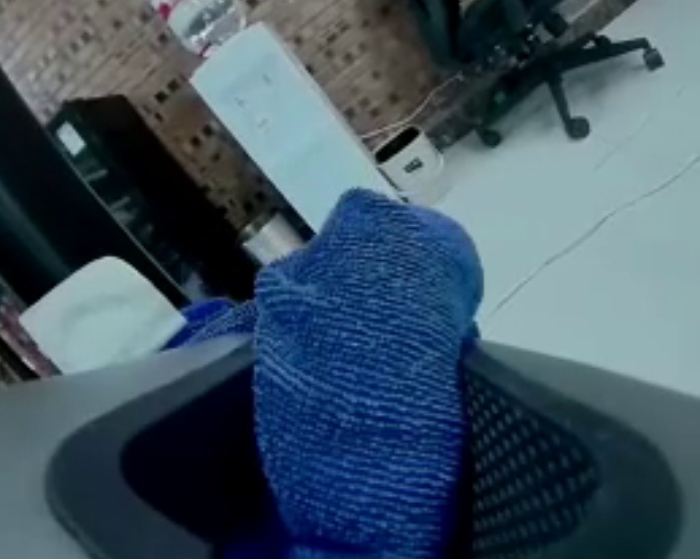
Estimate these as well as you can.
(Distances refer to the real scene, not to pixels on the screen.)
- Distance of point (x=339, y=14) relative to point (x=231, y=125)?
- 24.0 inches
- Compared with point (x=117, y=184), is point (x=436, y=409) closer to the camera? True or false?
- true
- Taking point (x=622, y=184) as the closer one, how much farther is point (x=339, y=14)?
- 20.6 inches
